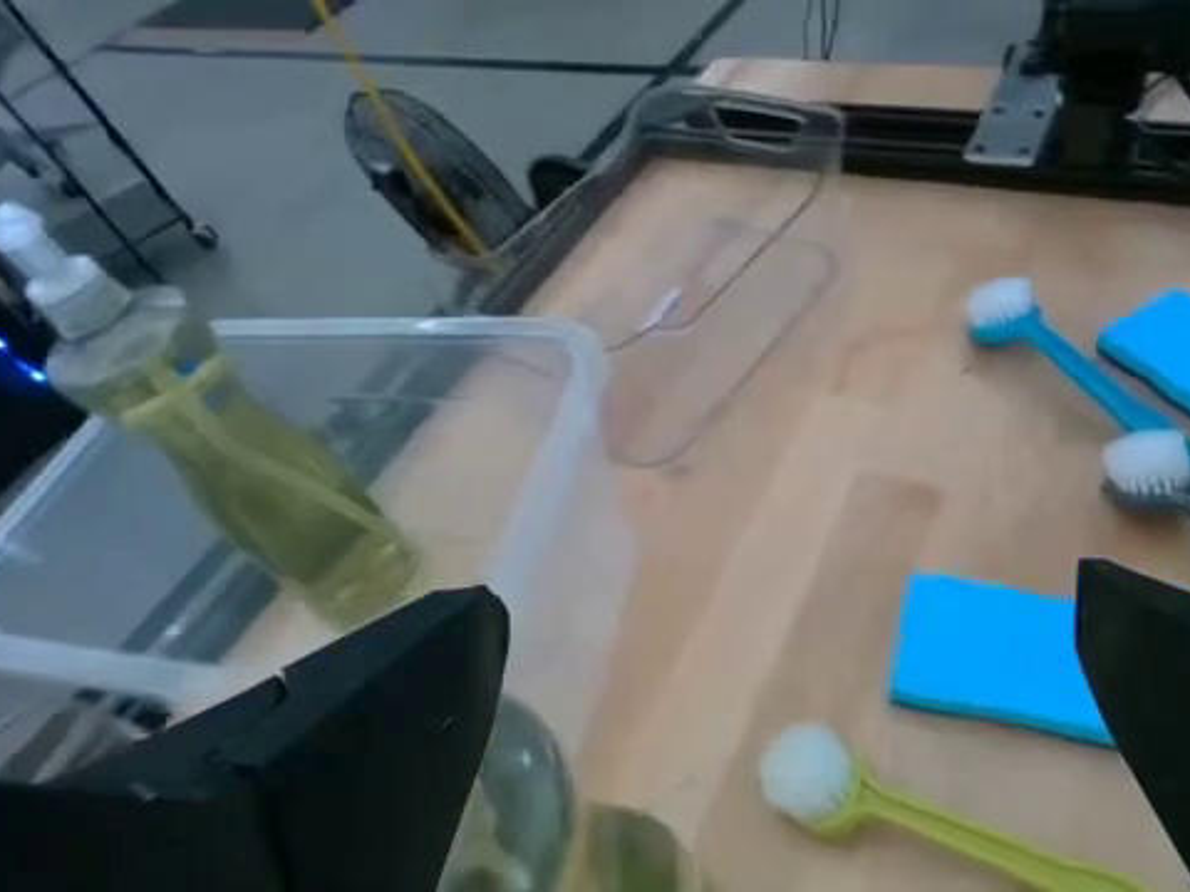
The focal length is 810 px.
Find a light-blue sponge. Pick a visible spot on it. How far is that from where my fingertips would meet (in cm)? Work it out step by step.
Where the fingertips would meet: at (782, 594), depth ~ 11.0 cm
Light-blue sponge: at (985, 647), depth ~ 35.9 cm
Forward = object depth - fingertip depth = 35.9 - 11.0 = 24.9 cm
Right of the fingertips ~ 11.4 cm
Down from the fingertips ~ 6.8 cm
Distance = sqrt(forward**2 + right**2 + down**2) = sqrt(24.9**2 + 11.4**2 + 6.8**2) = 28.2 cm
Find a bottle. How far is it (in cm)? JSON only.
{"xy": [137, 362], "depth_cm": 32.3}
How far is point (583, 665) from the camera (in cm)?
37.9
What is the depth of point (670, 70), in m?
2.738
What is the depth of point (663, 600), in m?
0.429
